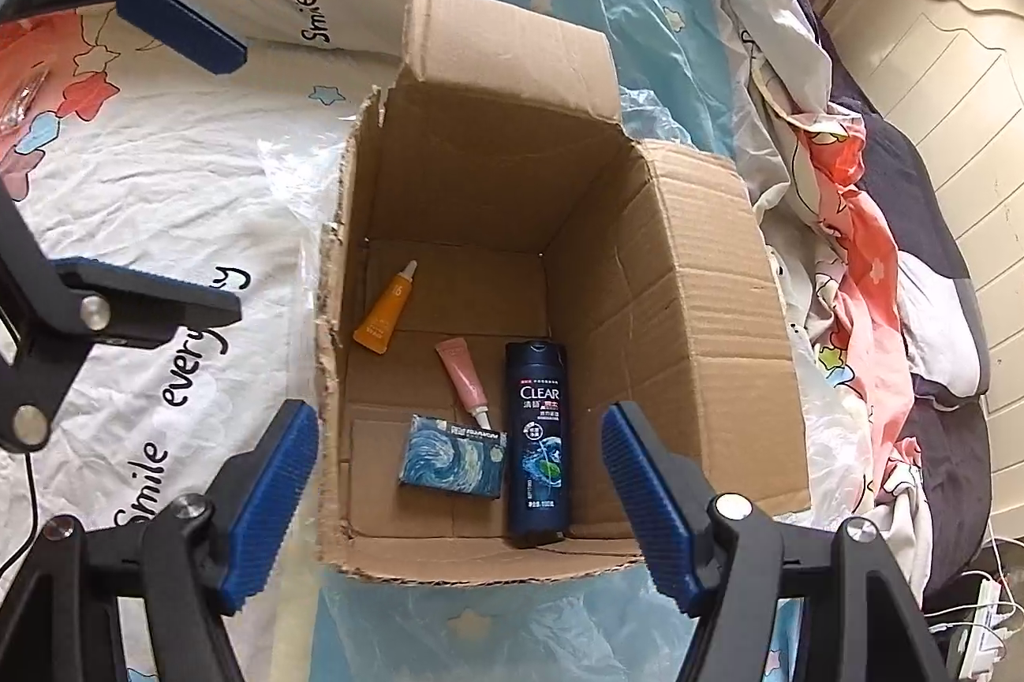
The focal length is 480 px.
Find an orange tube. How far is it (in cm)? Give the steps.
Location: (375, 333)
Edges: (365, 347), (412, 282)
Span in the image = sqrt((412 - 365)^2 + (347 - 282)^2) = 80 px
True span: about 5.8 cm
Distance = focal length * true span / span in the image = 480 * 5.8 / 80 = 34.8 cm
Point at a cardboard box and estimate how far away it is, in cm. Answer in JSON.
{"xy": [494, 169], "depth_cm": 31.6}
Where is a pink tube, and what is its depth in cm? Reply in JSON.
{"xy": [454, 354], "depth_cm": 34.5}
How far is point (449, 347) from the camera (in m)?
0.348
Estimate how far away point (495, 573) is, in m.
0.167
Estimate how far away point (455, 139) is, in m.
0.292
